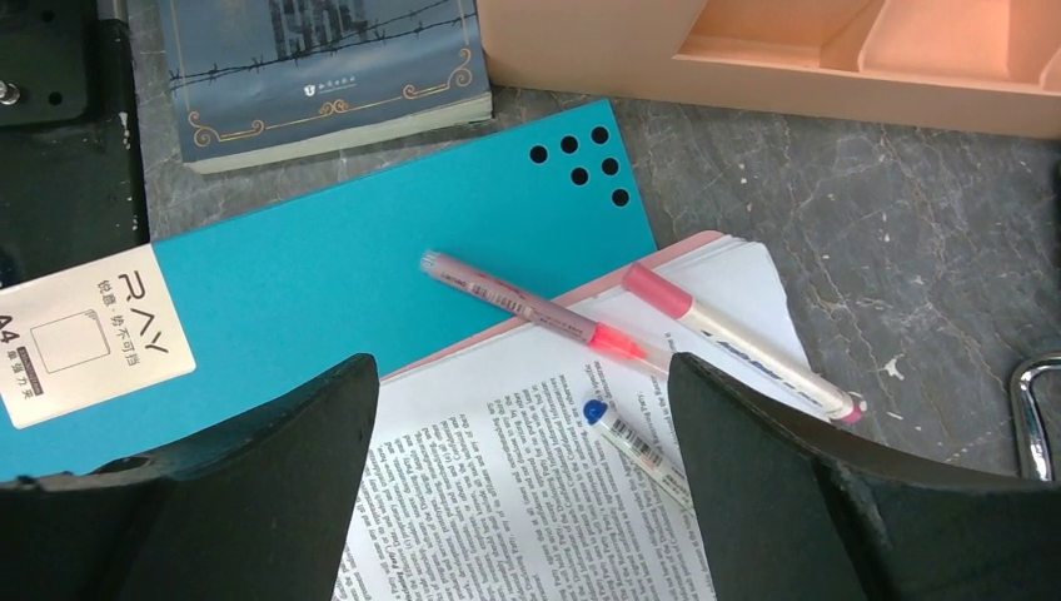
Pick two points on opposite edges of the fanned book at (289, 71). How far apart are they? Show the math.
Physical span ≈ 14.4 cm
Edge pixels: (170, 88), (480, 44)
Span in the image = √((480 − 170)² + (88 − 44)²) = 313 px
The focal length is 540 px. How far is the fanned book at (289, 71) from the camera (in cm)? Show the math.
Depth = focal length × physical span / span in the image = 540 × 14.4 / 313 = 24.8 cm
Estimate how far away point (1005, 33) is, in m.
0.249
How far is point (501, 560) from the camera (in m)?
0.241
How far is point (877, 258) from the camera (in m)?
0.268
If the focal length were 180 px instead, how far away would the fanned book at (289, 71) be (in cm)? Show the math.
Depth = focal length × physical span / span in the image = 180 × 14.4 / 313 = 8.3 cm
